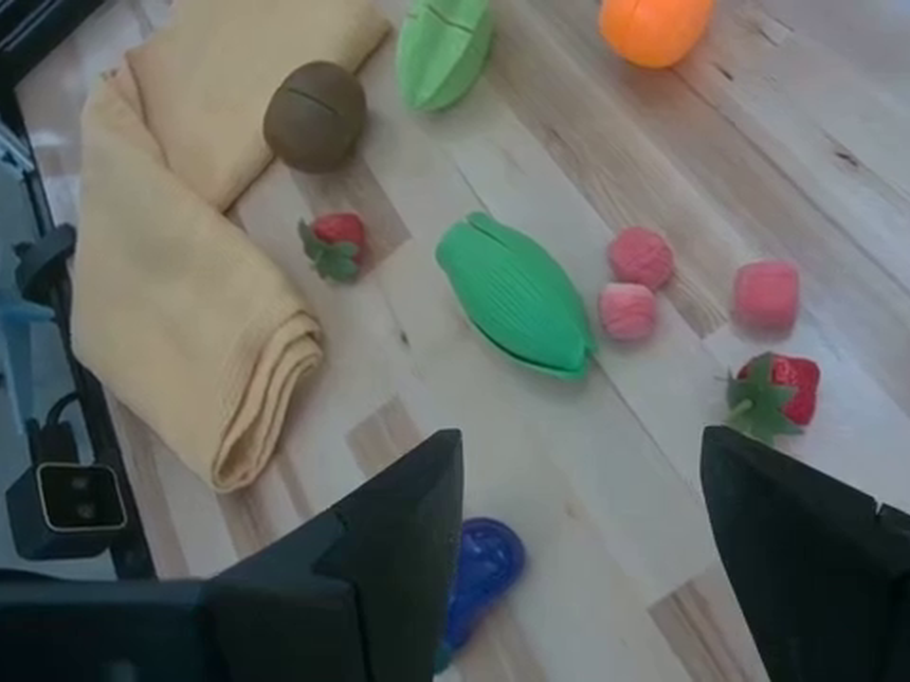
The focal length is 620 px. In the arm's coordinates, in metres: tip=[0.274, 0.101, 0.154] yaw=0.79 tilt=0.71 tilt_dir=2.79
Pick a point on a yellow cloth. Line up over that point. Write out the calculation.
Yellow cloth: at (182, 247)
Going straight down, the gripper lands at: (686, 490)
Offset right in the image ≈ -0.292 m
Offset up in the image ≈ 0.148 m
Image right, in the arm's axes = (cos(yaw), sin(yaw)) = (cos(0.79), sin(0.79)) = (0.704, 0.710)
Image up, in the arm's axes = (-sin(yaw), cos(yaw)) = (-0.710, 0.704)
Move = offset right * image right + offset up * image up = -0.292 * (0.704, 0.710) + 0.148 * (-0.710, 0.704) = (-0.311, -0.103) m
Goal = tip + move = (0.274, 0.101) + (-0.311, -0.103) = (-0.037, -0.002) m
Length of the move = sqrt((-0.311)^2 + (-0.103)^2) = 0.328 m
Lined up before moving (within 0.02 m)? 0.328 >= 0.02, so no
